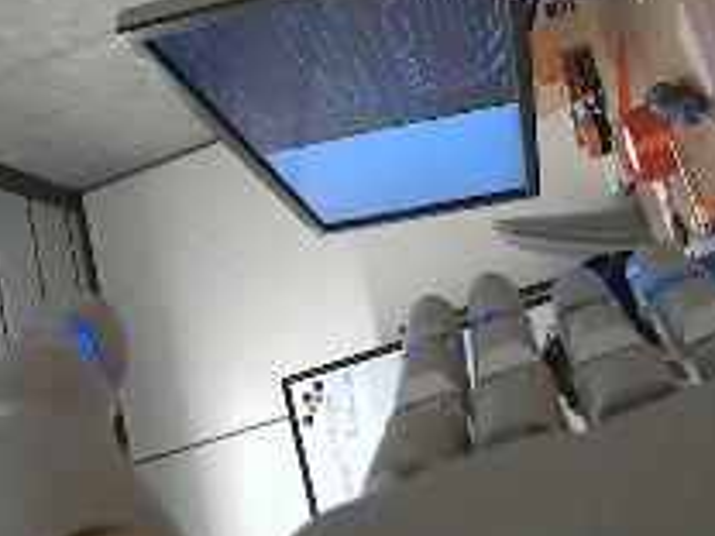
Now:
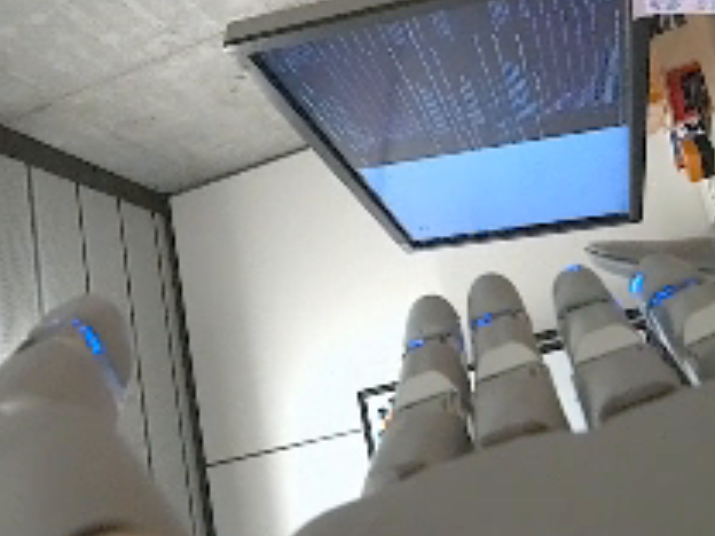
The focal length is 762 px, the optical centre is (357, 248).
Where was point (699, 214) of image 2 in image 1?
[601, 188]
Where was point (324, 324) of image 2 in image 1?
[247, 315]
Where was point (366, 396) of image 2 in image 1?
[290, 384]
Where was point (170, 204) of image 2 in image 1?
[83, 201]
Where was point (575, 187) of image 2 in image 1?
[474, 164]
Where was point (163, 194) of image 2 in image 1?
[75, 191]
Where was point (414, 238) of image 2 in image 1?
[324, 222]
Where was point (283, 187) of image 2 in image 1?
[198, 179]
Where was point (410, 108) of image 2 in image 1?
[309, 91]
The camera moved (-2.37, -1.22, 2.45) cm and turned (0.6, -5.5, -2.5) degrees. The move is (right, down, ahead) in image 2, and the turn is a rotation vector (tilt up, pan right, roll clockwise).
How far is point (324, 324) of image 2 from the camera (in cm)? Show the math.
In image 1: (247, 315)
Lens distortion: small
With the camera's turn undone = (247, 315) rotated by (-0.6, 5.5, 2.5) degrees = (318, 319)
Shift in x = 318 - 324 = -6 px, too small to triangulate
Estimated depth ≈ 256.2 cm
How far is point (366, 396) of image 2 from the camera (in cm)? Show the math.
In image 1: (290, 384)
Lens distortion: small, but non-square pixels can throw off triangulation
Estimated depth ≈ 219.7 cm
